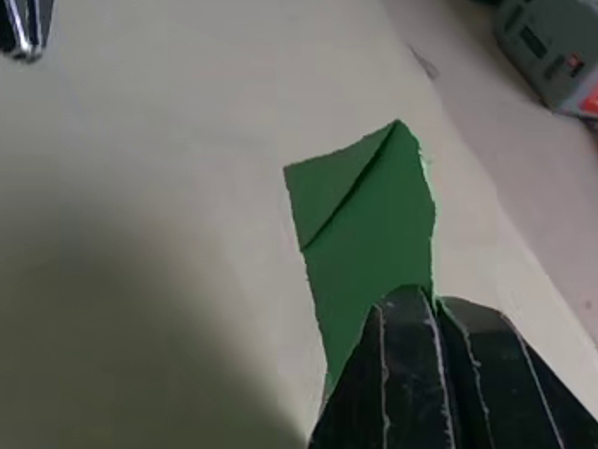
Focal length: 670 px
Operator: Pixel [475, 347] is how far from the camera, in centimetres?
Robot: 7.3 centimetres.
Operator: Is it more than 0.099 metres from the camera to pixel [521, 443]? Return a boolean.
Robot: False
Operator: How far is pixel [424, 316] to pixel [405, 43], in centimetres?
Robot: 35.9 centimetres.
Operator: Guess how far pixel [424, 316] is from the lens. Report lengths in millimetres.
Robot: 79 millimetres.
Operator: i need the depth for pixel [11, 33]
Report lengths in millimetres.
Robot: 133 millimetres.
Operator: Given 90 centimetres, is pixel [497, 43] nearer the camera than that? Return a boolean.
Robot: True
